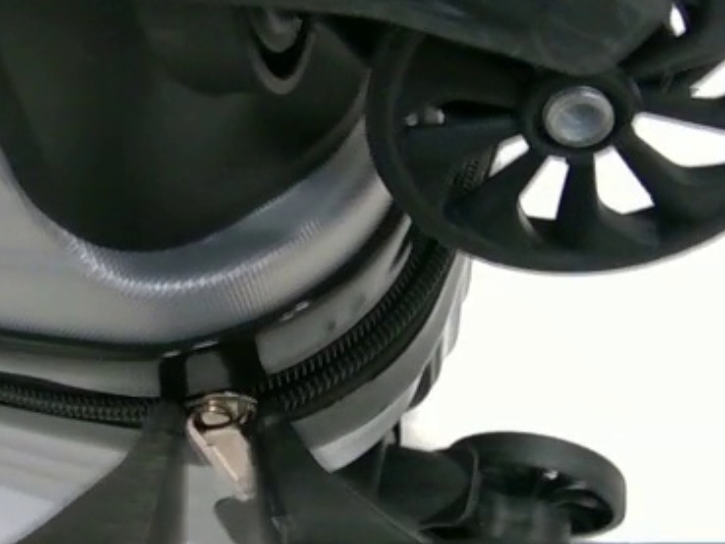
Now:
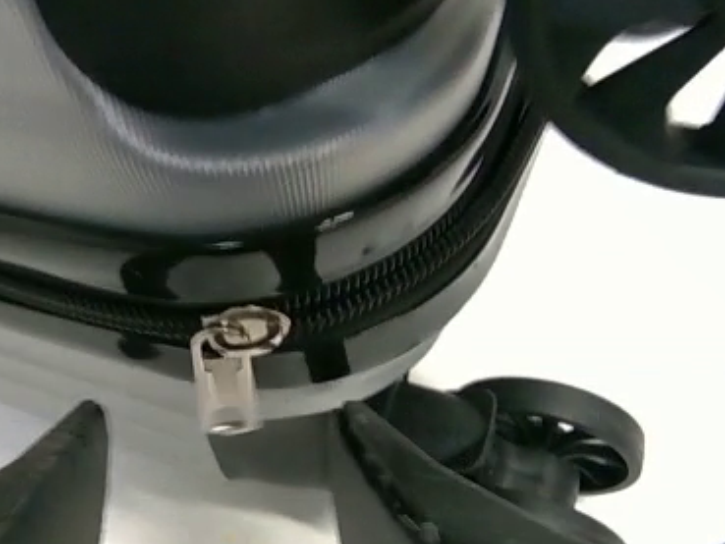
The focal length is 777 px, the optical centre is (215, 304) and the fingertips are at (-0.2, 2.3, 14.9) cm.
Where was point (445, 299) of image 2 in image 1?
[402, 365]
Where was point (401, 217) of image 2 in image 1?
[349, 301]
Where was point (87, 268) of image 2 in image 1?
[85, 375]
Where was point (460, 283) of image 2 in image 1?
[412, 351]
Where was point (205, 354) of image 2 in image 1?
[198, 432]
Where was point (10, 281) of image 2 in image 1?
[24, 391]
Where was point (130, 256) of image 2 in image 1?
[118, 363]
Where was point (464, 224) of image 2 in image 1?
[408, 302]
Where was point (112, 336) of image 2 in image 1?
[113, 429]
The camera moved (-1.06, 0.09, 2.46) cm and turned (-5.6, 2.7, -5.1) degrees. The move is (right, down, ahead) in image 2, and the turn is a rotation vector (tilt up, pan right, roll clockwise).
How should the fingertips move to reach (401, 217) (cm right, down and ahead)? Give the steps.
In image 1: (349, 301)
Lens distortion: small
Corrected for the turn = (349, 301) rotated by (5.6, -2.7, 5.1) degrees = (315, 235)
Shift in x = 315 - 401 = -86 px
Pixels from centre = 315 - 215 = 100 px
Depth = (focal length * move right - pixels from centre * move ahead) / shift = (777 * (-1.06) - 100 * 2.46) / (-86) = (-823.62 - 246) / (-86) = -1069.62 / (-86) = 12.4 cm
Right of the camera = (x - centre x) * depth / focal length = (401 - 215) * 12.4 / 777 = 3.0 cm
Down from the camera = (y - centre y) * depth / focal length = (217 - 304) * 12.4 / 777 = -1.4 cm
Offset = (right, down, depth) - fingertips = (3.0, -1.4, 12.4) - (-0.2, 2.3, 14.9) = (3.2, -3.7, -2.5) cm
Is that point where the fingertips would close? no
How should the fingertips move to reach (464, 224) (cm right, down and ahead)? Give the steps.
In image 1: (408, 302)
Lens distortion: small
Corrected for the turn = (408, 302) rotated by (5.6, -2.7, 5.1) degrees = (373, 242)
Shift in x = 373 - 464 = -91 px
Pixels from centre = 373 - 215 = 158 px
Depth = (focal length * move right - pixels from centre * move ahead) / shift = (777 * (-1.06) - 158 * 2.46) / (-91) = (-823.62 - 388.68) / (-91) = -1212.3 / (-91) = 13.3 cm
Right of the camera = (x - centre x) * depth / focal length = (464 - 215) * 13.3 / 777 = 4.3 cm
Down from the camera = (y - centre y) * depth / focal length = (224 - 304) * 13.3 / 777 = -1.4 cm
Offset = (right, down, depth) - fingertips = (4.3, -1.4, 13.3) - (-0.2, 2.3, 14.9) = (4.5, -3.7, -1.6) cm
Is that point where the fingertips would close? no
